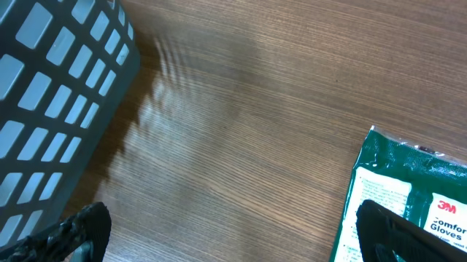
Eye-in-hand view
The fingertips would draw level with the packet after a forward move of 4.7 in.
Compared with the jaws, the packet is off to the right.
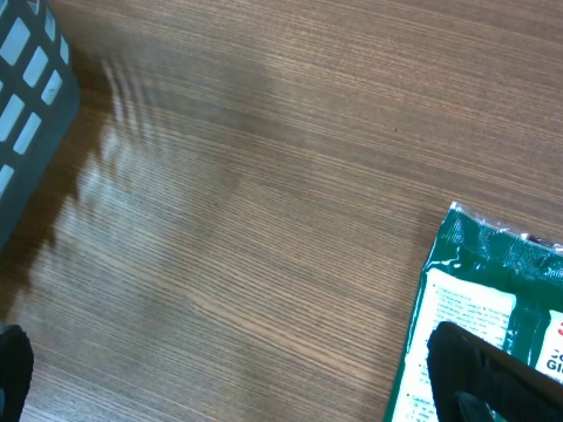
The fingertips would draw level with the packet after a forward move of 4.7 in.
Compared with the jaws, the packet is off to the right.
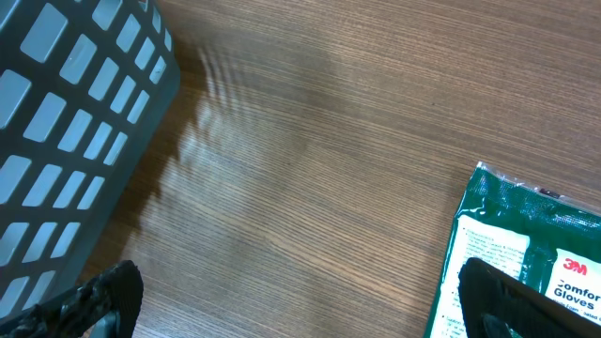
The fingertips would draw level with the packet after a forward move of 4.7 in.
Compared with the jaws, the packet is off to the right.
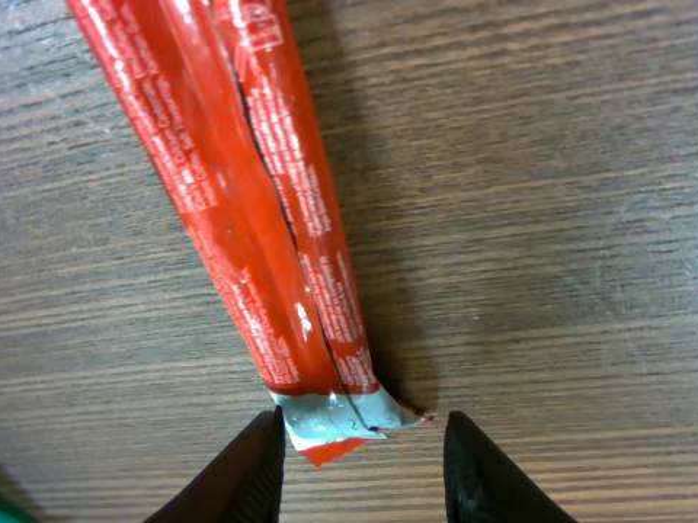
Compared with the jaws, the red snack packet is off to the left.
